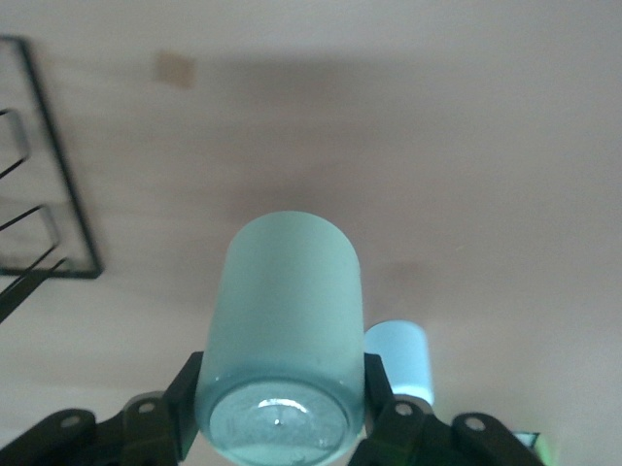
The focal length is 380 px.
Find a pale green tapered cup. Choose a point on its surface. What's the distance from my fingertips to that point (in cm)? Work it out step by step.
Where the fingertips would meet: pixel (288, 371), depth: about 16.4 cm
Pale green tapered cup: pixel (279, 400), depth: about 11.3 cm
Forward = object depth - fingertip depth = 11.3 - 16.4 = -5.1 cm
Right of the fingertips: about 0.1 cm
Down from the fingertips: about -0.9 cm
Distance = sqrt(forward^2 + right^2 + down^2) = sqrt((-5.1)^2 + 0.1^2 + (-0.9)^2) = 5.2 cm
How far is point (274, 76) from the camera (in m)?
0.294
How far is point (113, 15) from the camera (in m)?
0.273
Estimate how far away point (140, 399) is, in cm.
11.7
